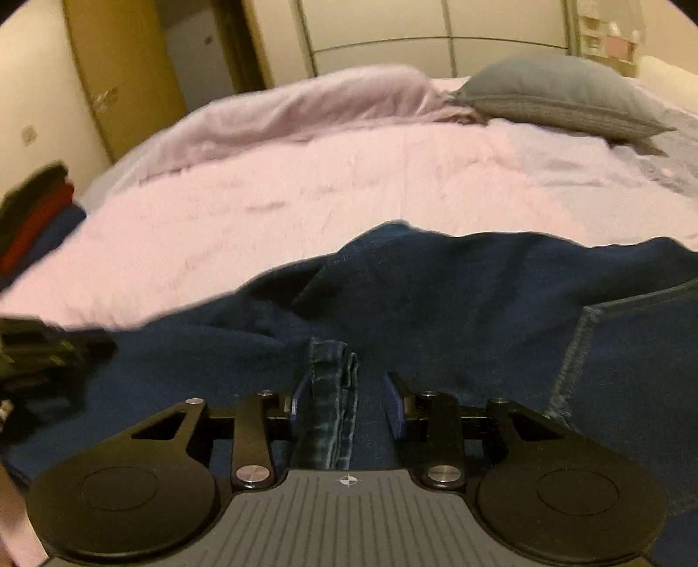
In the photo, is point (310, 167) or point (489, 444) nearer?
point (489, 444)

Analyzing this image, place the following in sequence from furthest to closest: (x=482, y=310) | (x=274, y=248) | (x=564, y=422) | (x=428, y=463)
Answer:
(x=274, y=248), (x=482, y=310), (x=564, y=422), (x=428, y=463)

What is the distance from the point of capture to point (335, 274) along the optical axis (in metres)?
0.158

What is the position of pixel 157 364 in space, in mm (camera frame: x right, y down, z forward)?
(-95, 34, 141)

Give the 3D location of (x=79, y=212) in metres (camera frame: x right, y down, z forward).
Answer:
(-0.620, -0.199, 0.542)

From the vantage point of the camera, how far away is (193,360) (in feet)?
0.462

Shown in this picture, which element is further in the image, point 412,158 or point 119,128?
point 119,128

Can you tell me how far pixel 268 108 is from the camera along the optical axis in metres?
0.554

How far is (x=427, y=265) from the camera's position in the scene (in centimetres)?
14.4

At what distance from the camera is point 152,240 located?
37.0 centimetres

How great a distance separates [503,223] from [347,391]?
208mm

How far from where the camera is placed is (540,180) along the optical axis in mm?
297

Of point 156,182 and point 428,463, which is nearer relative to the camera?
point 428,463

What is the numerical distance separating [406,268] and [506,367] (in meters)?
0.063

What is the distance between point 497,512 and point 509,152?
17.17 inches

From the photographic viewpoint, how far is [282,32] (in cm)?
147.3

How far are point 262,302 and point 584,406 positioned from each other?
0.509 feet

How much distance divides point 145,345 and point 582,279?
219 mm

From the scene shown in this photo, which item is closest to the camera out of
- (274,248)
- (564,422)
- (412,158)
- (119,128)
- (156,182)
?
(564,422)

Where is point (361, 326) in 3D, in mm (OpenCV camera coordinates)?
(8, 13, 149)

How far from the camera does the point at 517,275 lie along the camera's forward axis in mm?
129

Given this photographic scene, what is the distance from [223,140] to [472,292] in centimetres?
62.4

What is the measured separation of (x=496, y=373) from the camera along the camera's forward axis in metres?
0.114
